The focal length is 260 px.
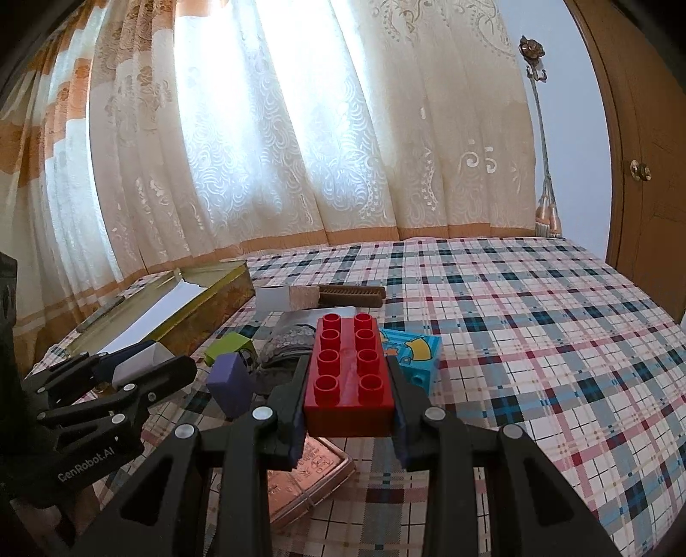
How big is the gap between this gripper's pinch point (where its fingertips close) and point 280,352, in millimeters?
69

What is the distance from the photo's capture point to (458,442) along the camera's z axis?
61mm

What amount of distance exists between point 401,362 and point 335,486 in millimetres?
91

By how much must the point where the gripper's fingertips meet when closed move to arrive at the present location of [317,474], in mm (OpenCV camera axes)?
(-16, 60, -12)

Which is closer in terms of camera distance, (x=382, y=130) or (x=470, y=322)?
(x=470, y=322)

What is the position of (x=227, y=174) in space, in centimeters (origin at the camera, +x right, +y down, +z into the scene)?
(-26.9, -27.4, 50.8)

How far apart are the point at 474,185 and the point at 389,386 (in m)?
0.47

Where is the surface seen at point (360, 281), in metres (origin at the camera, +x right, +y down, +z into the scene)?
(0.020, -0.020, 0.372)

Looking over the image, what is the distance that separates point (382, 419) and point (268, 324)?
0.24 metres

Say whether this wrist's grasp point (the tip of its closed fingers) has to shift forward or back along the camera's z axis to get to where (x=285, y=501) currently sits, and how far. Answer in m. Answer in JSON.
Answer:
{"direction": "back", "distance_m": 0.027}

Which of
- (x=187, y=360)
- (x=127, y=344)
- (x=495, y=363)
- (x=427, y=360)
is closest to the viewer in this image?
(x=187, y=360)

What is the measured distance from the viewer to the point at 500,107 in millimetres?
331

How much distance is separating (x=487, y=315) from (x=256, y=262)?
455 mm

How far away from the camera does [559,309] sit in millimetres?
228

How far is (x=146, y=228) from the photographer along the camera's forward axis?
57.6 cm

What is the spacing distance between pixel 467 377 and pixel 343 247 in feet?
1.27

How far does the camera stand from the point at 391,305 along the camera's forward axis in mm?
297

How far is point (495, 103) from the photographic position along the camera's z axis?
329mm

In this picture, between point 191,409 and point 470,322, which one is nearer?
point 191,409

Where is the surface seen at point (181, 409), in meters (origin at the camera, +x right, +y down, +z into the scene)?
(-0.147, 0.102, 0.186)

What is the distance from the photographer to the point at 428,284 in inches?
12.98

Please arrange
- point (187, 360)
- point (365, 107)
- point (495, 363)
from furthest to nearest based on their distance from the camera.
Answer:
point (365, 107) → point (495, 363) → point (187, 360)

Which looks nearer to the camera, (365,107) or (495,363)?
(495,363)

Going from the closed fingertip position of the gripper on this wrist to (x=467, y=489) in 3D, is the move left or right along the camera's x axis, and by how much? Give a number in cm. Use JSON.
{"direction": "right", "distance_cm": 2.7}

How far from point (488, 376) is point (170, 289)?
1.686 feet

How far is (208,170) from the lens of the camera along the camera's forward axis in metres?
0.48

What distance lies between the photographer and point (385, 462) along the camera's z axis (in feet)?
0.44
